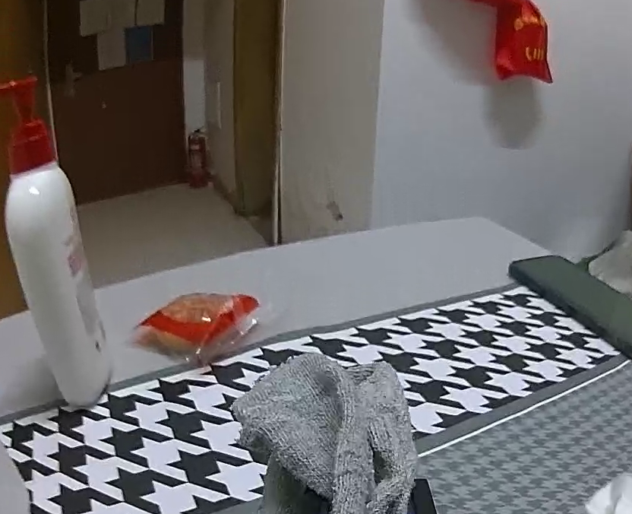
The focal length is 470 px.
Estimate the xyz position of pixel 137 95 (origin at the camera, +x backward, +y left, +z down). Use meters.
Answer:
(-3.319, 1.379, -1.312)

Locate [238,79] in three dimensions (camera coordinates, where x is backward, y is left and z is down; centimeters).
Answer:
(-255.8, 45.7, -104.2)

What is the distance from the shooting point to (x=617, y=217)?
1.887 metres

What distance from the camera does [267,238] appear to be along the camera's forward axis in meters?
2.538

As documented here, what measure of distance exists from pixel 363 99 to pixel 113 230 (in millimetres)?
2066

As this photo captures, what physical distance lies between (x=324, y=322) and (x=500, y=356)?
131mm

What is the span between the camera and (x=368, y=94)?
51.53 inches

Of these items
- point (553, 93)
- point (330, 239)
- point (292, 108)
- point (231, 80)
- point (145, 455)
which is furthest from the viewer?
point (231, 80)

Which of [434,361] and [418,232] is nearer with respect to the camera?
[434,361]

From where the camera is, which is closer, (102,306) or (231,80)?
(102,306)

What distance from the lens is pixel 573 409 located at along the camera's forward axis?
251 millimetres

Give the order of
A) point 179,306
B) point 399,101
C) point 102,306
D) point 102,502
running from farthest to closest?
point 399,101, point 102,306, point 179,306, point 102,502

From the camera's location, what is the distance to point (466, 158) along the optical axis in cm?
143.9

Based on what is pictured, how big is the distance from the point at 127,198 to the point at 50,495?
3575mm

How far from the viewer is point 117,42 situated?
309.9 centimetres

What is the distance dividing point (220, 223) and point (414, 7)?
187.0 cm

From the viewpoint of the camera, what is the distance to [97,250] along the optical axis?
2.537m

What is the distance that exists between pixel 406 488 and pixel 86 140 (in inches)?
149.68

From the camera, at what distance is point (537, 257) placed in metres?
0.434

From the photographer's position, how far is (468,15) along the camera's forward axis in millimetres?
1236

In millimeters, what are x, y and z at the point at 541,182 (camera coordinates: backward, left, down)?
(-1609, -828, -315)

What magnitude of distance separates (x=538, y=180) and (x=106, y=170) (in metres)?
3.095

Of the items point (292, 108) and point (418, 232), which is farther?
point (292, 108)
